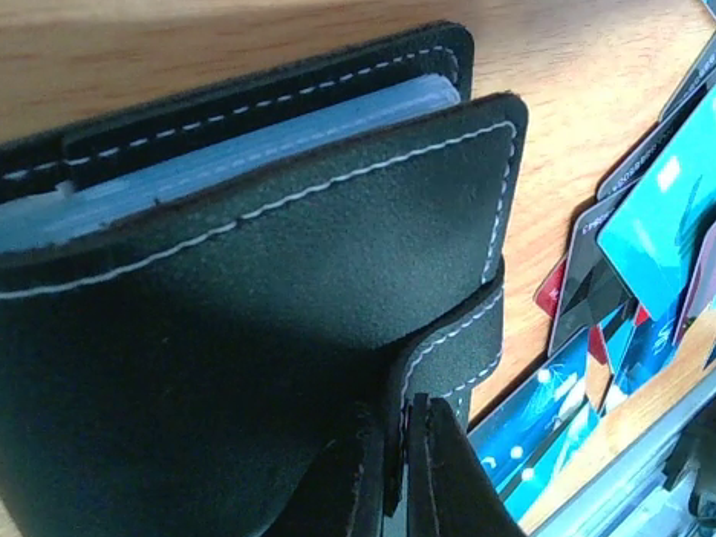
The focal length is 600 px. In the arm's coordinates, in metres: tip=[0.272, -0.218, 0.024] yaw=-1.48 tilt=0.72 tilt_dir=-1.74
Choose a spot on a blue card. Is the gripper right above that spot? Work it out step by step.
Blue card: at (650, 237)
Where the gripper would land: (322, 356)
Offset right in the image ≈ 0.113 m
Offset up in the image ≈ -0.026 m (as if seen from straight overhead; perspective puts the point's pixel above the landing spot)
Image right, in the arm's axes = (cos(yaw), sin(yaw)) = (cos(-1.48), sin(-1.48)) = (0.091, -0.996)
Image up, in the arm's axes = (-sin(yaw), cos(yaw)) = (0.996, 0.091)
Move = offset right × image right + offset up × image up = 0.113 × (0.091, -0.996) + (-0.026) × (0.996, 0.091) = (-0.016, -0.115) m
Goal = tip + move = (0.272, -0.218) + (-0.016, -0.115) = (0.256, -0.333) m
Distance to move = √((-0.016)² + (-0.115)²) = 0.116 m
Lined up (within 0.02 m)? 0.116 ≥ 0.02, so no
